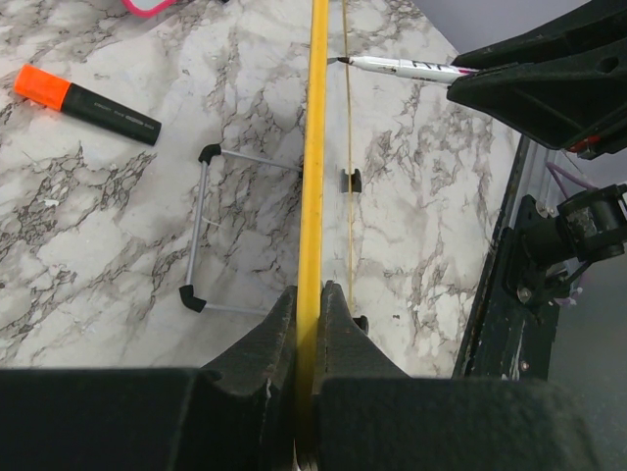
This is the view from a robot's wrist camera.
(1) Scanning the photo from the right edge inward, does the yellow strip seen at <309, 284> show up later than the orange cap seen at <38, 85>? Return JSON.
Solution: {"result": "no"}
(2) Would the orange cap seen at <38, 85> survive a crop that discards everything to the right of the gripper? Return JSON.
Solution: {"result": "yes"}
